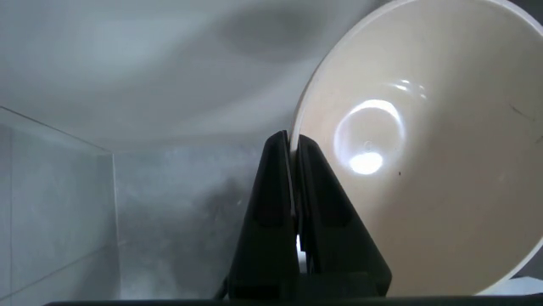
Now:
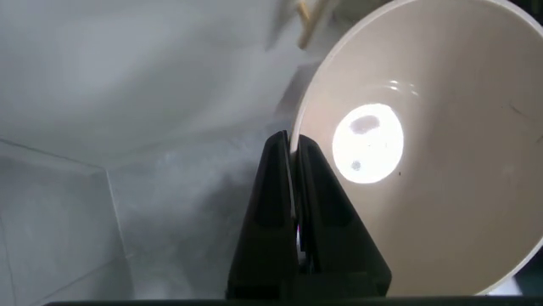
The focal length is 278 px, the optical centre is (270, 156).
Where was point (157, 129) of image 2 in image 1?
[175, 124]
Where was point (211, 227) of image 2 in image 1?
[208, 227]
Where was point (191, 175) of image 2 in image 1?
[196, 171]
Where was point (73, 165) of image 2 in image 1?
[83, 146]
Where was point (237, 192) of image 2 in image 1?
[239, 195]
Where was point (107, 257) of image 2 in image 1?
[100, 243]
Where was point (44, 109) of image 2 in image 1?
[71, 91]
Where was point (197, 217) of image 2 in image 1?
[195, 214]
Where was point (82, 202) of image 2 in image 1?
[85, 185]
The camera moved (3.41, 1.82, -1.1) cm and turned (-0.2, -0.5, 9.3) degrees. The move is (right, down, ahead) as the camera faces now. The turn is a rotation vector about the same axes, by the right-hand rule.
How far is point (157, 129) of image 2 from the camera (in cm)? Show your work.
In image 1: (175, 124)
Lens distortion: small
With the camera's turn undone = (175, 124) rotated by (0.2, 0.5, -9.3) degrees = (174, 139)
Parallax in x = 174 − 157 = 17 px
Pixels from centre = 174 − 270 = -96 px
Depth = (focal length × move right − pixels from centre × move ahead) / parallax = (278 × 3.41 − (-96) × (-1.1)) / 17 = (947.98 − 105.6) / 17 = 842.38 / 17 = 49.6 cm
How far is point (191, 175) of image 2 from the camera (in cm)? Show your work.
In image 1: (196, 171)
Lens distortion: small
With the camera's turn undone = (196, 171) rotated by (0.2, 0.5, -9.3) degrees = (202, 182)
Parallax in x = 202 − 191 = 11 px
Pixels from centre = 202 − 270 = -68 px
Depth = (focal length × move right − pixels from centre × move ahead) / parallax = (278 × 3.41 − (-68) × (-1.1)) / 11 = (947.98 − 74.8) / 11 = 873.18 / 11 = 79.4 cm
